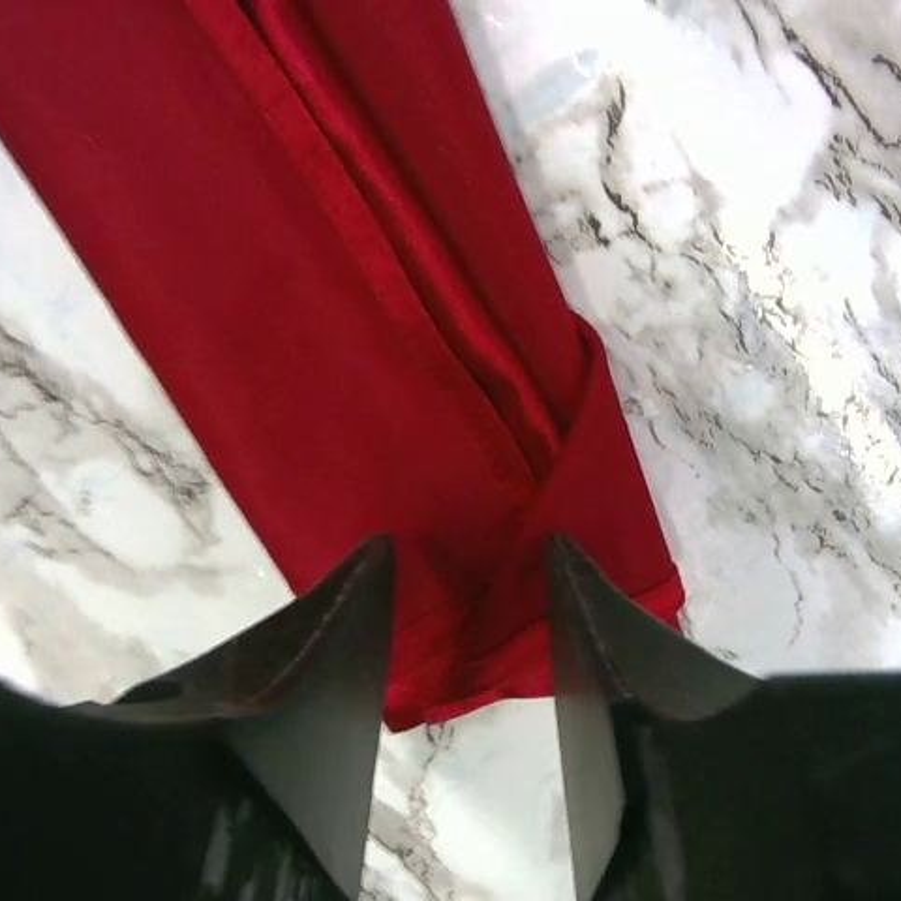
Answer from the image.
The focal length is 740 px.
The cloth seen at 278,179: how far in front of the fingers, along the direction the hand points?
Answer: Something like 5 cm.
sideways move needed to align with the cloth seen at 278,179?
Answer: Maybe 4 cm to the left.
